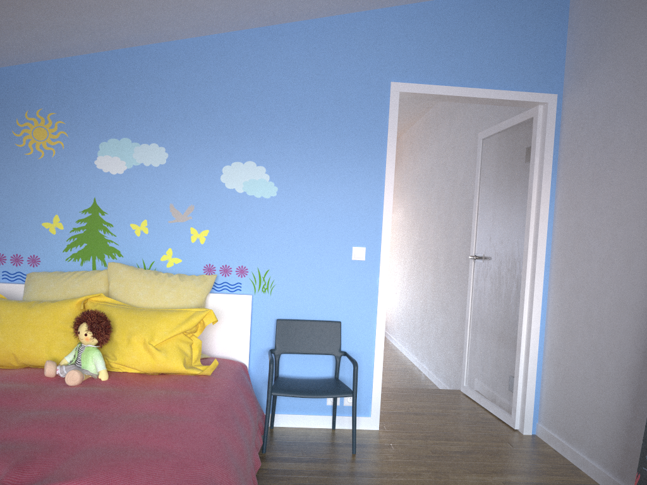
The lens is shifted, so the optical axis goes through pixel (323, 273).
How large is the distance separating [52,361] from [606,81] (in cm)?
310

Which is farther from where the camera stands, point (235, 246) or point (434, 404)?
point (434, 404)

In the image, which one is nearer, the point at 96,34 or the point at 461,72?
the point at 96,34

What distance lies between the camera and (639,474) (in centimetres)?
222

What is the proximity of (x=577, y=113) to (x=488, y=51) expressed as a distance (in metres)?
0.65

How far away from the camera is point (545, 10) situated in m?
3.40

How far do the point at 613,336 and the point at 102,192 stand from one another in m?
2.90

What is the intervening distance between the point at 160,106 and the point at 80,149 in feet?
1.74

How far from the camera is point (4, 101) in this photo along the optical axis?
3.23 meters

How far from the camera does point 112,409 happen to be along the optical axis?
2142 mm

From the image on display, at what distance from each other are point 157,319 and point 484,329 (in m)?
2.48

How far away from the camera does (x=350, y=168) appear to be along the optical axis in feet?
11.1

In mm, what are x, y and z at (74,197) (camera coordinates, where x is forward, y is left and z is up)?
(3286, 1464, 443)

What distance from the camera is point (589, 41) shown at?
316 centimetres

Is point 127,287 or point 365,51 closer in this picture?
point 127,287

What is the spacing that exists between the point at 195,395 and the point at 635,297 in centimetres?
207

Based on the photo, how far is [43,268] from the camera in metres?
3.30

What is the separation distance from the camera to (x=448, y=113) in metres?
5.97

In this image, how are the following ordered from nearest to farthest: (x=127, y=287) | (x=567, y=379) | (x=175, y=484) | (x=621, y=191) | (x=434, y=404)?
(x=175, y=484)
(x=621, y=191)
(x=127, y=287)
(x=567, y=379)
(x=434, y=404)

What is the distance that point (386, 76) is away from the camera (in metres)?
3.36

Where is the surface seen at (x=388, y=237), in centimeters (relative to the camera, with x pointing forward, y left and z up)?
(341, -39, 22)

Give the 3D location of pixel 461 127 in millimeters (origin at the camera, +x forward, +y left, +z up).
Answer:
(5473, -1351, 1429)

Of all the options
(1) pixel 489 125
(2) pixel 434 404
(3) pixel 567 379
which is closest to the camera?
(3) pixel 567 379
